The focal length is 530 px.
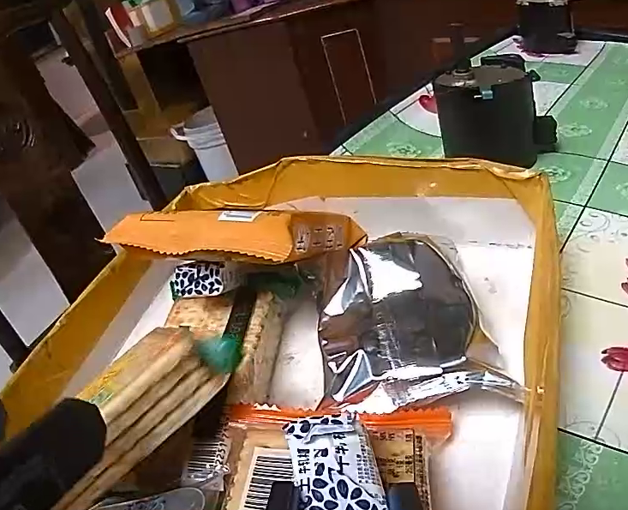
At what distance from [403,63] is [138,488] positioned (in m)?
1.381

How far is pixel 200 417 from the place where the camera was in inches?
6.46

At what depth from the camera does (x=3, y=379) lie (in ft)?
5.213

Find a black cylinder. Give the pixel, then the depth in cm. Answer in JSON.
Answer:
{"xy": [487, 112], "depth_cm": 27.0}

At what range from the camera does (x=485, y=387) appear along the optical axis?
0.158 meters

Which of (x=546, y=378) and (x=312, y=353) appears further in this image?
(x=312, y=353)

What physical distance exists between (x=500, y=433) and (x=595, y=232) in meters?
0.127

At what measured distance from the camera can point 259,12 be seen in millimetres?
1381

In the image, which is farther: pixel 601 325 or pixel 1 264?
pixel 1 264

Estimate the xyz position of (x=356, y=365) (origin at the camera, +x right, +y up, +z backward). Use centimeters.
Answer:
(1.4, -3.6, -16.8)

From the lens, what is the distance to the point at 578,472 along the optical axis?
0.138 metres

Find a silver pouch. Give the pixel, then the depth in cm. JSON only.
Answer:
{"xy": [397, 318], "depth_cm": 17.4}

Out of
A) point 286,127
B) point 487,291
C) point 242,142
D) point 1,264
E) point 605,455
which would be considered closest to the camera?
point 605,455

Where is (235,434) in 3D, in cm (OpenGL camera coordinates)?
(-2.5, -5.4, -15.3)

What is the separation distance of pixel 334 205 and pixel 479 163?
0.070 metres

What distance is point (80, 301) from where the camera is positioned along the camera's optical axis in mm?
218

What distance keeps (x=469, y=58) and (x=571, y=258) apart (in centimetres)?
31.0

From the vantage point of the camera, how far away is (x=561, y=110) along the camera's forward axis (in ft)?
1.144

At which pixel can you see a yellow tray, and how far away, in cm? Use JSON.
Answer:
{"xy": [547, 318], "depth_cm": 13.7}

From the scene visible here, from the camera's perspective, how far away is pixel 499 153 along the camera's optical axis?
0.284m

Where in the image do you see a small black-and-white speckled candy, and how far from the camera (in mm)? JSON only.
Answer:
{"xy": [337, 489], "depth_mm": 110}
